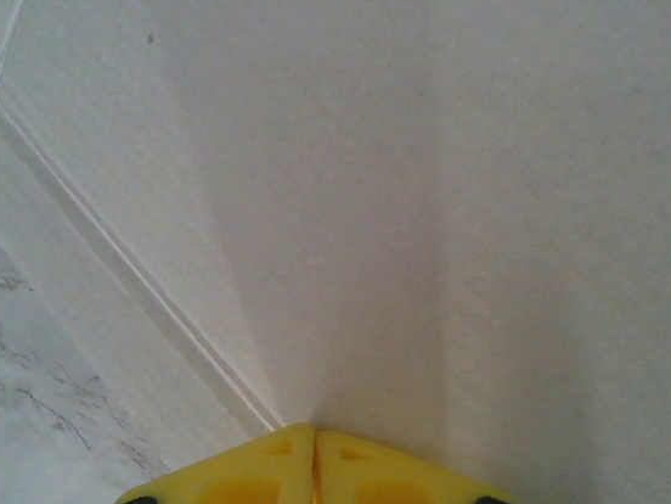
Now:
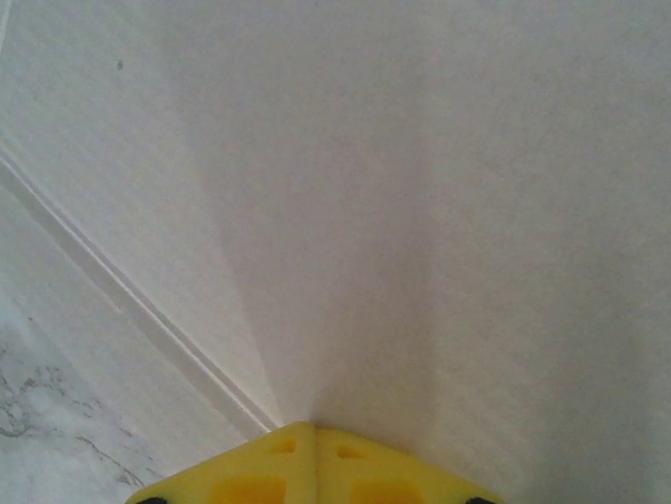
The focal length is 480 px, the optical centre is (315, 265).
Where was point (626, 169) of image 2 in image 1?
[450, 94]
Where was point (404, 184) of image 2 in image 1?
[276, 122]
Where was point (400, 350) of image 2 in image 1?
[280, 275]
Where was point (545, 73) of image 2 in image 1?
[382, 13]
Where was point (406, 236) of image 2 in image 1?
[280, 170]
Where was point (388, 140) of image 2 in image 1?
[261, 83]
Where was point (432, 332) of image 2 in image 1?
[305, 257]
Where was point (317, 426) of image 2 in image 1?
on the gripper
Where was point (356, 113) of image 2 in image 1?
[235, 61]
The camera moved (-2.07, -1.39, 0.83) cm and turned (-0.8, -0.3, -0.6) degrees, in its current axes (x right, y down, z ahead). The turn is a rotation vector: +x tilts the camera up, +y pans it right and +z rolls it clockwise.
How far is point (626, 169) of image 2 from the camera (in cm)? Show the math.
Same point in image 1: (450, 94)
Lens distortion: small
Corrected for the turn = (450, 94) rotated by (0.8, 0.3, 0.6) degrees = (455, 88)
Disparity in x = 455 − 626 = -171 px
Pixels from centre = 455 − 315 = 140 px
Depth = (focal length × move right − pixels from centre × move ahead) / disparity = (480 × (-2.07) − 140 × 0.83) / (-171) = (-993.6 − 116.2) / (-171) = -1109.8 / (-171) = 6.5 cm
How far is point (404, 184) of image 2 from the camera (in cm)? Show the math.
Same point in image 1: (276, 122)
Lens distortion: small
Corrected for the turn = (276, 122) rotated by (0.8, 0.3, 0.6) degrees = (280, 114)
Disparity in x = 280 − 404 = -124 px
Pixels from centre = 280 − 315 = -35 px
Depth = (focal length × move right − pixels from centre × move ahead) / disparity = (480 × (-2.07) − (-35) × 0.83) / (-124) = (-993.6 − (-29.05)) / (-124) = -964.55 / (-124) = 7.8 cm
